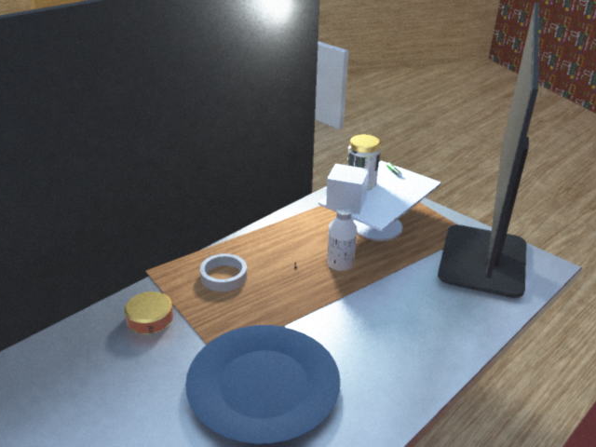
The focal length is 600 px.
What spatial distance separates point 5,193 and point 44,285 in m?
0.236

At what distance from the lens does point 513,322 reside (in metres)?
1.120

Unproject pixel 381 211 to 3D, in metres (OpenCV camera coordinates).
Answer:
(0.174, -0.024, 1.252)

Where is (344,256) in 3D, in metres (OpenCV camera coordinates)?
(0.094, 0.067, 1.217)

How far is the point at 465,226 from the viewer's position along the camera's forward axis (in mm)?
1367

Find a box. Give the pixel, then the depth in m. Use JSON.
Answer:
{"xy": [346, 188], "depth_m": 1.218}

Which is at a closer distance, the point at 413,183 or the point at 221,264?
the point at 221,264

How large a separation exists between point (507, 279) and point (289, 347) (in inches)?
18.84

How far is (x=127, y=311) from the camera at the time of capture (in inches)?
42.10

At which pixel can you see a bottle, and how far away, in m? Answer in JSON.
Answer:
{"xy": [342, 240], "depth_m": 1.196}

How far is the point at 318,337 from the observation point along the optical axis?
3.526ft

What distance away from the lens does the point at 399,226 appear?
4.479 feet

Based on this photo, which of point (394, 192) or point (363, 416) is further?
point (394, 192)

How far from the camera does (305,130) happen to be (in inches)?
65.95

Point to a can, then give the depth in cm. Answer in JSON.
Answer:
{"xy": [149, 312], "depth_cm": 106.9}

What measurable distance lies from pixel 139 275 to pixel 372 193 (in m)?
0.591

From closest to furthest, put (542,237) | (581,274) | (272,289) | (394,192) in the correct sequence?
1. (272,289)
2. (394,192)
3. (581,274)
4. (542,237)

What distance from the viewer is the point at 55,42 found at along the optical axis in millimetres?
1067

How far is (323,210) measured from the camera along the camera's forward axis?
1.430m

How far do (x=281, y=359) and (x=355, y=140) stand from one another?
515 mm

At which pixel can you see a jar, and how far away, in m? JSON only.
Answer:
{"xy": [365, 156], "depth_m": 1.271}
